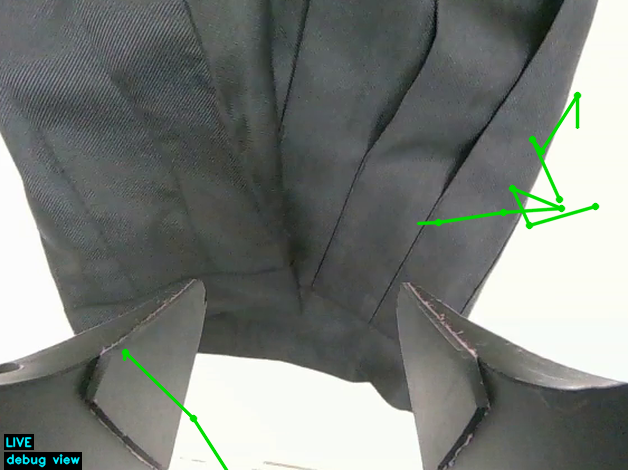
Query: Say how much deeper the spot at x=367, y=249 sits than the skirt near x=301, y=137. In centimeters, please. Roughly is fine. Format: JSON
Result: {"answer_cm": 3}
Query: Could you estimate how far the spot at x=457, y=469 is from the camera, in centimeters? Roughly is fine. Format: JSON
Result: {"answer_cm": 9}
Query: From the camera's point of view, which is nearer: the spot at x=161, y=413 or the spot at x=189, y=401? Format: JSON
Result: {"answer": "spot at x=161, y=413"}
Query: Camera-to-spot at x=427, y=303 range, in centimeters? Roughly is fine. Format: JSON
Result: {"answer_cm": 12}
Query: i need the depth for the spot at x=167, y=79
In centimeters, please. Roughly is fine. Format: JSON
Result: {"answer_cm": 17}
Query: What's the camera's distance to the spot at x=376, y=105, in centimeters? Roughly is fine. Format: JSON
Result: {"answer_cm": 20}
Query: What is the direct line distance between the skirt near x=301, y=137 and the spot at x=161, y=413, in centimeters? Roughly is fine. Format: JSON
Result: {"answer_cm": 13}
